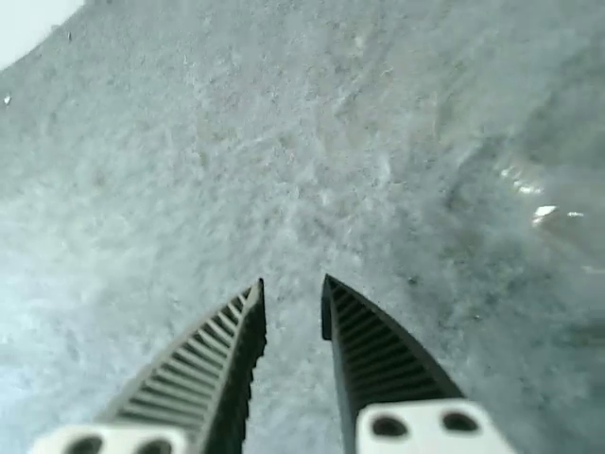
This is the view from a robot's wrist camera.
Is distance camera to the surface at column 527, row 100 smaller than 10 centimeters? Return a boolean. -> False
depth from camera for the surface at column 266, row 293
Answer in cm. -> 21.1 centimeters
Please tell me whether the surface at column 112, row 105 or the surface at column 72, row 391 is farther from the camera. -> The surface at column 112, row 105
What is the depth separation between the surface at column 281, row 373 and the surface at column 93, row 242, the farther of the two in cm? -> 8.0 centimeters
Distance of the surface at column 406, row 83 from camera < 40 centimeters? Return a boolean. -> True
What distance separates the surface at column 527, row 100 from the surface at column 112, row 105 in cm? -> 26.4 centimeters
